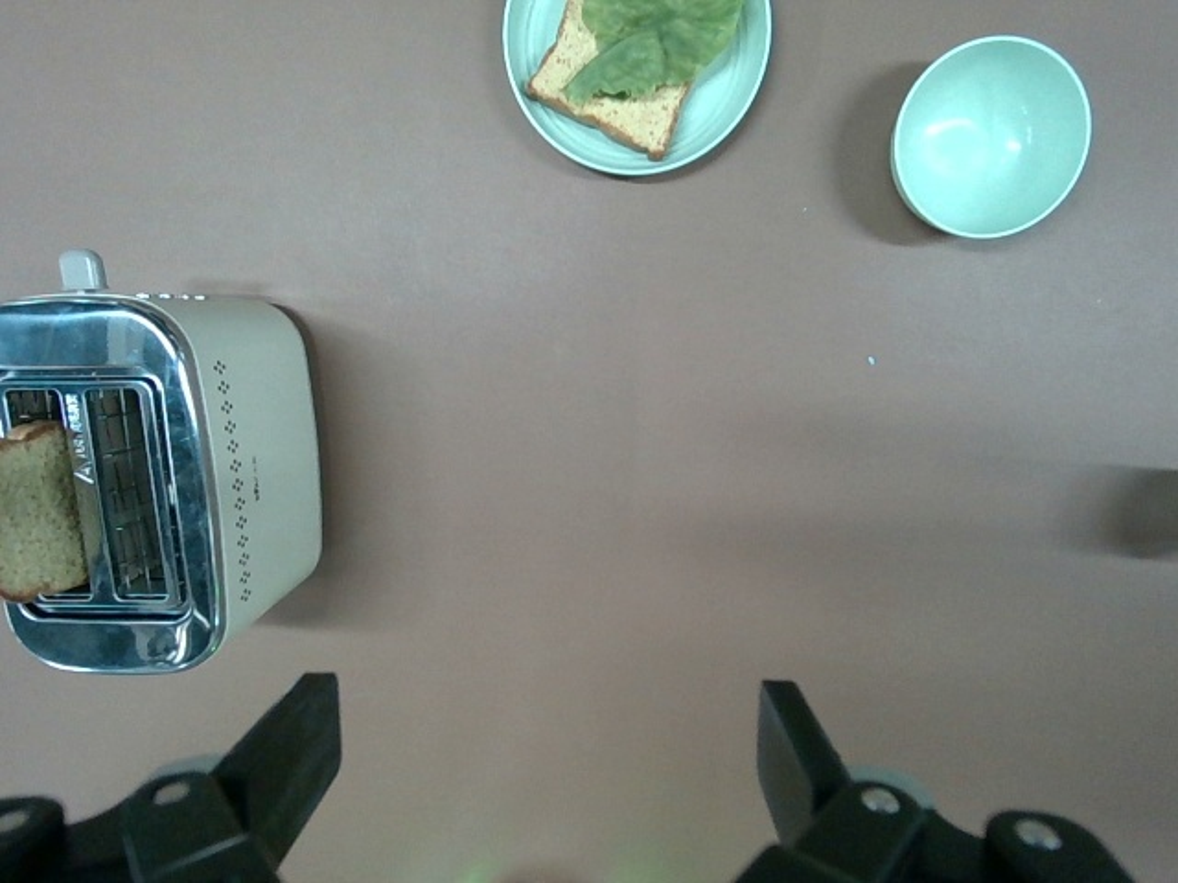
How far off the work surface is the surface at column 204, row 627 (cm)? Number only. 16
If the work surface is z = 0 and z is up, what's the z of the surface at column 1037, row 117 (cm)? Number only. 3
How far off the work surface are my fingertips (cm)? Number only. 45
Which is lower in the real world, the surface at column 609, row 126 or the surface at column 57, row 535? surface at column 609, row 126
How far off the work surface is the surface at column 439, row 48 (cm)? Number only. 0
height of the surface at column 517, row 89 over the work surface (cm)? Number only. 2
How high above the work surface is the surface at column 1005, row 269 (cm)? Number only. 0
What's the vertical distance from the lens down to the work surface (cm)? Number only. 60
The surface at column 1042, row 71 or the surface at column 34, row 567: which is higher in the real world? surface at column 34, row 567
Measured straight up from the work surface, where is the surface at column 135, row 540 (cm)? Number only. 16
